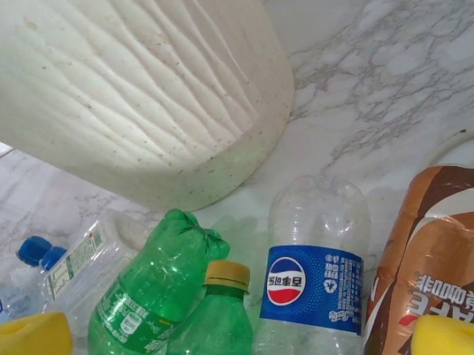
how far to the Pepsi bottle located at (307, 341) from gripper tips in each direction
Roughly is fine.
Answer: Right: 0.03 m, then down: 0.07 m, then forward: 0.06 m.
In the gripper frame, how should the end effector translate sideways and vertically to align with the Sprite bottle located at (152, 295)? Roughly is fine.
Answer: Left: 0.06 m, then down: 0.09 m.
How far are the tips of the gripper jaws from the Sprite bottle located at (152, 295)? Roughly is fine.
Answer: 0.16 m.
